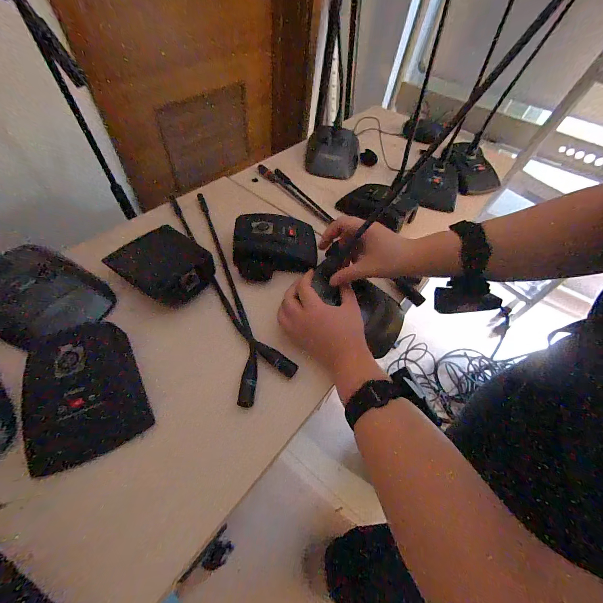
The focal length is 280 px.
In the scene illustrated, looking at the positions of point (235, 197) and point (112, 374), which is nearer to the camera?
point (112, 374)

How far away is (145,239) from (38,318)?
167 millimetres

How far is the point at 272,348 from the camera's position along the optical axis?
354 millimetres

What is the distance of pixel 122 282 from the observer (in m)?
0.394

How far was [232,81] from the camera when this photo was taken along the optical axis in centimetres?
58.3

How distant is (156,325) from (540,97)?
1.420 m

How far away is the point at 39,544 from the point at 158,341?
204mm

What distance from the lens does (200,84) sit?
57.7 centimetres

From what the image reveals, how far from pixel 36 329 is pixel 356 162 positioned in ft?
2.152

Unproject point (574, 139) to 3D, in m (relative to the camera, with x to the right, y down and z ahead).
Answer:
(0.982, -0.584, 1.006)

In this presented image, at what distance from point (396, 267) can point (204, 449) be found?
307 millimetres

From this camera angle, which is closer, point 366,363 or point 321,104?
point 366,363

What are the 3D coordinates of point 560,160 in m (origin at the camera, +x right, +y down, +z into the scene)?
(0.979, -0.534, 1.055)

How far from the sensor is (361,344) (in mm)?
340

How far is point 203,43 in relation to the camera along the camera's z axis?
51.2 cm

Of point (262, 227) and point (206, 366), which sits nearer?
point (206, 366)

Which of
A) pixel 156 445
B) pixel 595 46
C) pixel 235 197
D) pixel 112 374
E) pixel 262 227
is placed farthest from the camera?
pixel 595 46

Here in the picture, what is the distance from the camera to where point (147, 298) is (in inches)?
15.39

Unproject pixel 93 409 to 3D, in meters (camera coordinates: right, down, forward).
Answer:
(-0.228, 0.118, 0.306)

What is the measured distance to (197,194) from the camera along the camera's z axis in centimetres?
53.6

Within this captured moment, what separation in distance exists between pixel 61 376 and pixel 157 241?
21.2 centimetres

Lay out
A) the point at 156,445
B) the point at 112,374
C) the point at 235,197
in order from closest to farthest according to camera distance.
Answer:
1. the point at 156,445
2. the point at 112,374
3. the point at 235,197

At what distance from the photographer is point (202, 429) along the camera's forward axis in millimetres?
306
